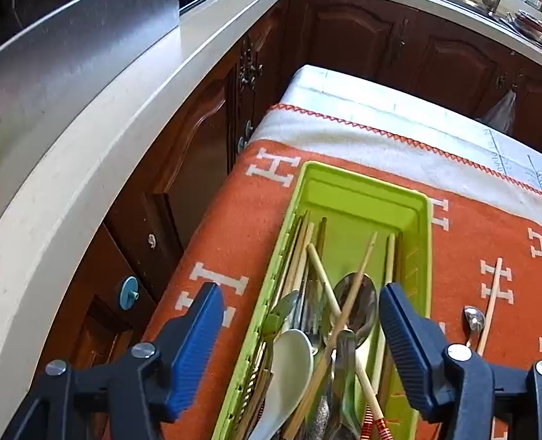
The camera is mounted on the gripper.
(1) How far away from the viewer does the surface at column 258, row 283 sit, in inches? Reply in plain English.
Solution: From the lens, the surface at column 258, row 283 is about 9.7in away.
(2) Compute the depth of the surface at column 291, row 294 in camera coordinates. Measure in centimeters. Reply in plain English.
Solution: The estimated depth of the surface at column 291, row 294 from the camera is 23.3cm.
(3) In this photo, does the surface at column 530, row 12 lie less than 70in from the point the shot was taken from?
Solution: Yes
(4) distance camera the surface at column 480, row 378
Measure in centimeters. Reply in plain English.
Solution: The range from the camera to the surface at column 480, row 378 is 5.9cm.
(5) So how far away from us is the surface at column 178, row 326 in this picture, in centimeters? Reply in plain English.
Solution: In this image, the depth of the surface at column 178, row 326 is roughly 9.3cm.
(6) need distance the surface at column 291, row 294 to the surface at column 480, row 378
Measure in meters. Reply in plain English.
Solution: Going straight from the surface at column 291, row 294 to the surface at column 480, row 378 covers 0.178m.
